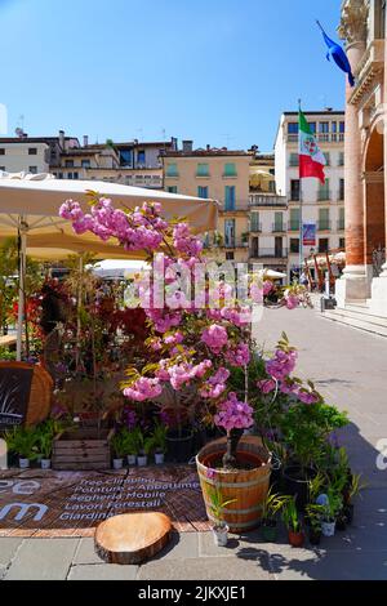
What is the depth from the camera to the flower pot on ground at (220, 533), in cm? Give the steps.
Edges: (221, 523), (221, 547)
Physical span across the line of sight ≈ 13.8 cm
Span in pixels = 547 − 523 = 24 px
Focal length ≈ 490 px
Distance from the camera = focal length × physical span / span in pixels = 490 × 13.8 / 24 = 281.8 cm
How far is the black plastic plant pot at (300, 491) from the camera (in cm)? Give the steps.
Edges: (298, 465), (299, 510)
Physical span across the line of sight ≈ 30.0 cm
Span in pixels = √((299 − 298)² + (510 − 465)²) = 45 px
Distance from the camera = focal length × physical span / span in pixels = 490 × 30.0 / 45 = 326.7 cm
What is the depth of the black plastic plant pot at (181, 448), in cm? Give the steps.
Edges: (179, 431), (179, 463)
Physical span across the line of sight ≈ 27.0 cm
Span in pixels = 463 − 431 = 32 px
Distance from the camera = focal length × physical span / span in pixels = 490 × 27.0 / 32 = 413.4 cm
